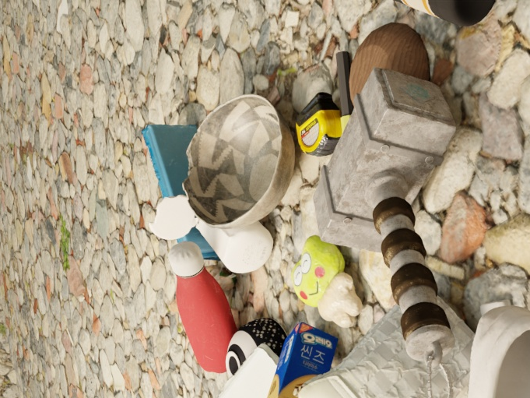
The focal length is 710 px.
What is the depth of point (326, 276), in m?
0.85
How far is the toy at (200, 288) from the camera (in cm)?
110.8
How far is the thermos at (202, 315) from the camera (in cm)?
102.9
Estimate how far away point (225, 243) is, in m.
0.95
